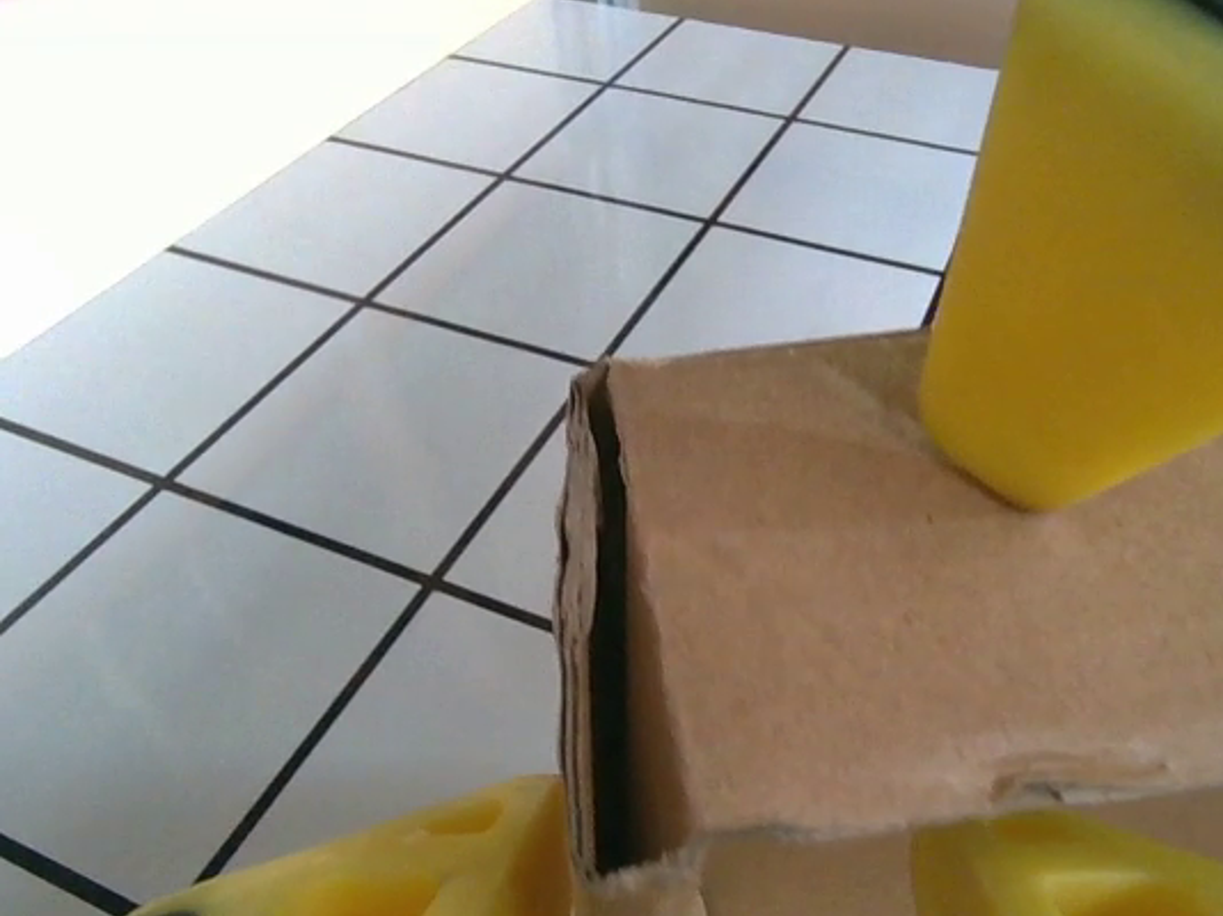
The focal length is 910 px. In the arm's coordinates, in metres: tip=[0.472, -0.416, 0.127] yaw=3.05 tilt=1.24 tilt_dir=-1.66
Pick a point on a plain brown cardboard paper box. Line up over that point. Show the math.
Plain brown cardboard paper box: at (827, 651)
Spot straight below the gripper: (742, 825)
Gap right in the image ≈ 0.006 m
Gap up in the image ≈ -0.001 m
Image right, in the arm's axes = (cos(yaw), sin(yaw)) = (cos(3.05), sin(3.05)) = (-0.996, 0.091)
Image up, in the arm's axes = (-sin(yaw), cos(yaw)) = (-0.091, -0.996)
Move = gap right · image right + gap up · image up = 0.006 · (-0.996, 0.091) + (-0.001) · (-0.091, -0.996) = (-0.006, 0.002) m
Goal = tip + move = (0.472, -0.416) + (-0.006, 0.002) = (0.466, -0.414) m
Length of the move = √((-0.006)² + 0.002²) = 0.006 m
Lined up already (within 0.02 m)? 0.006 < 0.02, so yes
